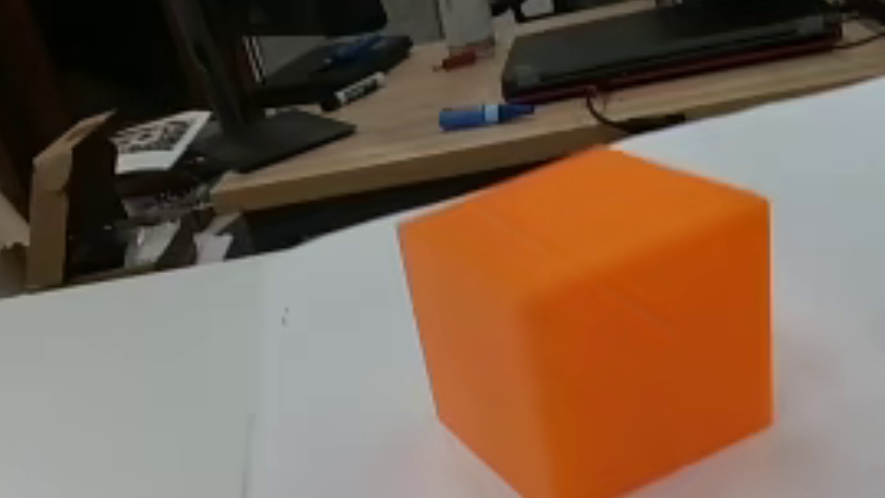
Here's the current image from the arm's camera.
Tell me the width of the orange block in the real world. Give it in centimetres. 7.1
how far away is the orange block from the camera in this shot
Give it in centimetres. 16.6
